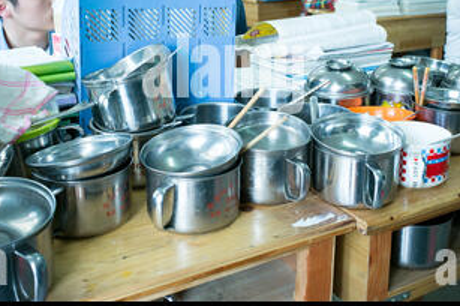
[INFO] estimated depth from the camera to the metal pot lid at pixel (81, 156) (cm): 117.4
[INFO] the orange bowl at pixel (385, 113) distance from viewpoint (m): 1.417
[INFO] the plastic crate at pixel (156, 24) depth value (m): 1.377
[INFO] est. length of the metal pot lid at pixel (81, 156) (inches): 6.2
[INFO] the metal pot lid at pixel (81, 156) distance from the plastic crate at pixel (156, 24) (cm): 31.8
